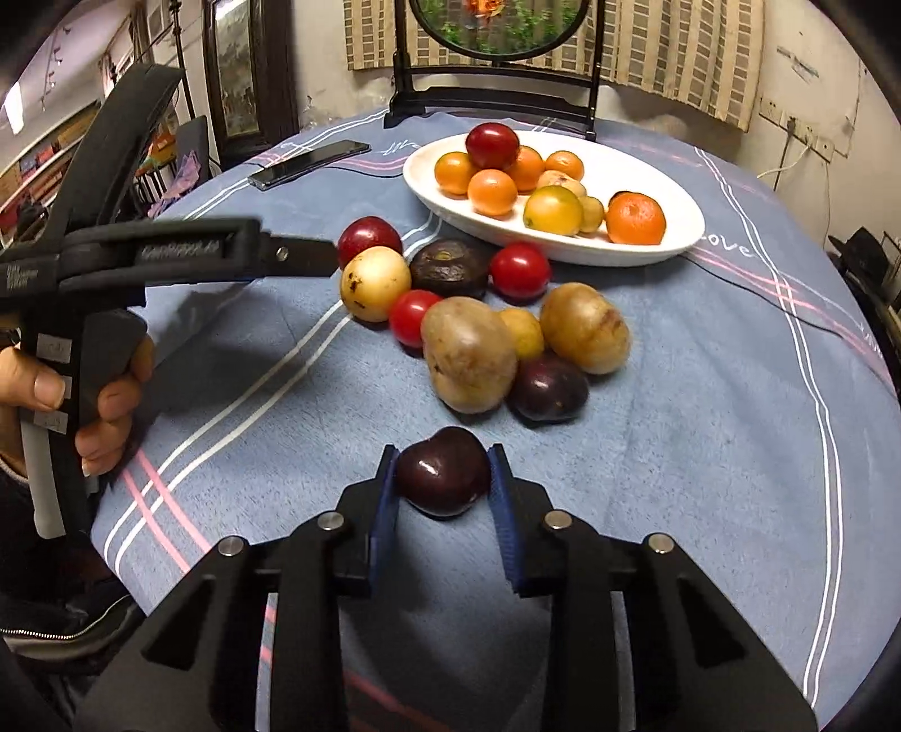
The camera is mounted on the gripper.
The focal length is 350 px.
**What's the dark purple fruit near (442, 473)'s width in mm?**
Close to 30 mm.

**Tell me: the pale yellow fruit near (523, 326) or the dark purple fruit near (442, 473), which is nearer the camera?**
The dark purple fruit, it seems.

